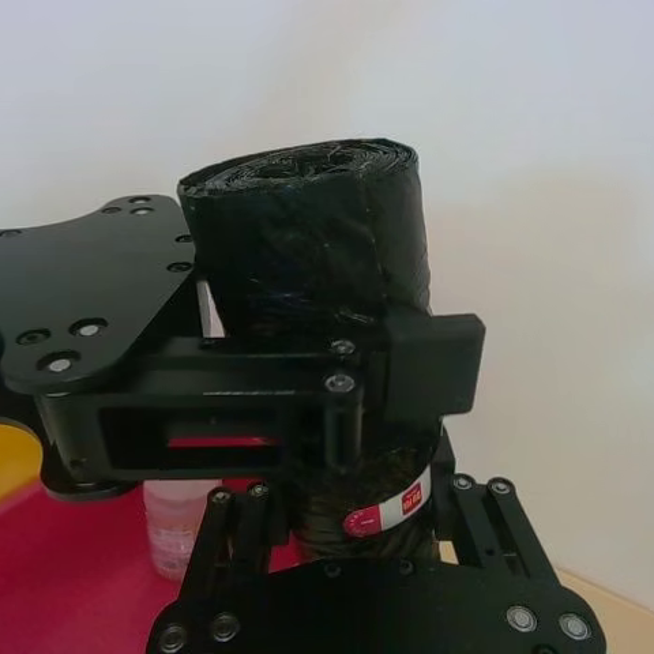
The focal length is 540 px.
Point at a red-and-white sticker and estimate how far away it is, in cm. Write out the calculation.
Position in the image: (391, 511)
Opposite edges: (347, 534), (430, 485)
Apparent size = sqrt((430 - 347)**2 + (534 - 485)**2) = 96 px
Real size ~ 2.5 cm
Distance from the camera = focal length * real size / apparent size = 540 * 2.5 / 96 = 14.1 cm
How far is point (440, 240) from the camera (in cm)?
29.9
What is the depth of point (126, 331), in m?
0.10
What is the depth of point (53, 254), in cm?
11.2
